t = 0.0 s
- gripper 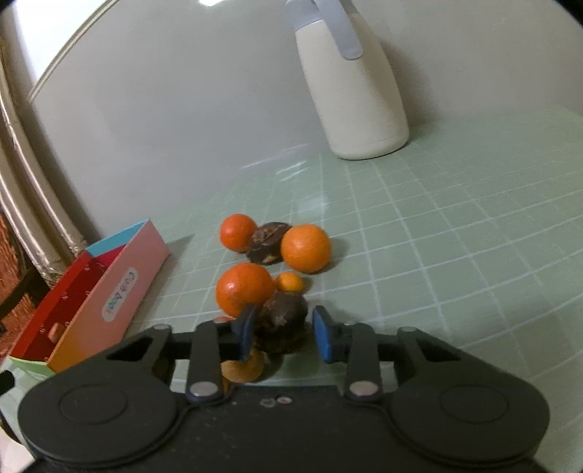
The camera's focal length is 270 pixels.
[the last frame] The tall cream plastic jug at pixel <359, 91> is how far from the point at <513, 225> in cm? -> 24.8
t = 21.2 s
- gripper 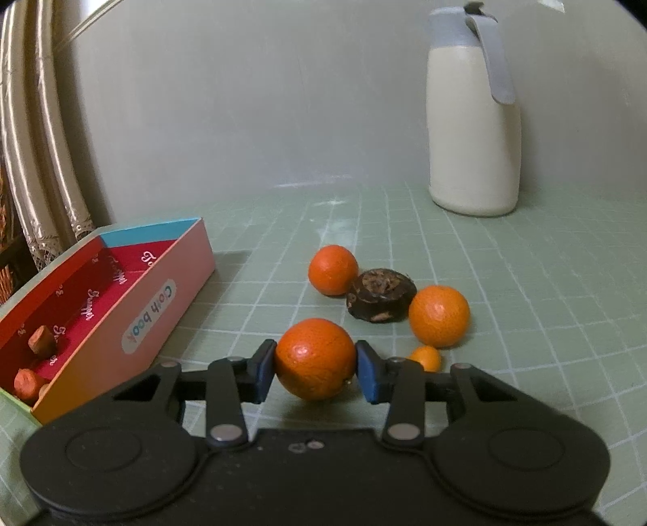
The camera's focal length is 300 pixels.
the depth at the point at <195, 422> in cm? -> 15.0
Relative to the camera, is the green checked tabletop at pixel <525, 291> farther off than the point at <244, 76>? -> No
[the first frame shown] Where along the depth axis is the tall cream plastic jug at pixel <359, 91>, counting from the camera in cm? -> 30.1
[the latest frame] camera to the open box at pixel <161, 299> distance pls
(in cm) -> 21.2
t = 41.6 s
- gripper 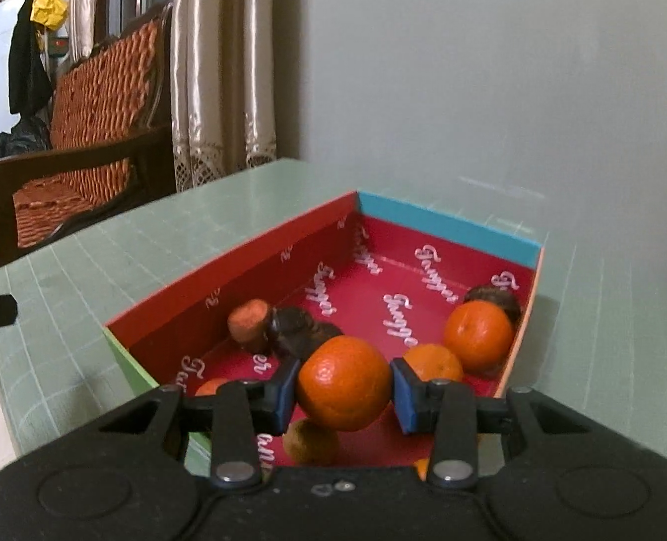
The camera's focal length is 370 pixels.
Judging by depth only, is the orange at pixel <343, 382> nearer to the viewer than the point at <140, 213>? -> Yes
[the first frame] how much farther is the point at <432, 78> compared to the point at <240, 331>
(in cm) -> 26.8
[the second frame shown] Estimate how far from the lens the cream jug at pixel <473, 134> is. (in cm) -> 27.8
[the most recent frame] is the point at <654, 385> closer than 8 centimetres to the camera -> No
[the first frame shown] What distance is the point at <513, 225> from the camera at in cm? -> 15.8
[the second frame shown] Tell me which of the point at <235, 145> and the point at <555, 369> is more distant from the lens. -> point at <235, 145>
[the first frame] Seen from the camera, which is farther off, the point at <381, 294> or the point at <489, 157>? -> point at <489, 157>
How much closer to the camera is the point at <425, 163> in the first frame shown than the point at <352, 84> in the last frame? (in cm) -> 28.1
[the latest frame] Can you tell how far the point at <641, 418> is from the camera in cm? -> 16.4
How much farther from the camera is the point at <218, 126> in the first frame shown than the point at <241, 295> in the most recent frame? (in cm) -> 25.3
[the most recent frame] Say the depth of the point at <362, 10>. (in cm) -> 49.9
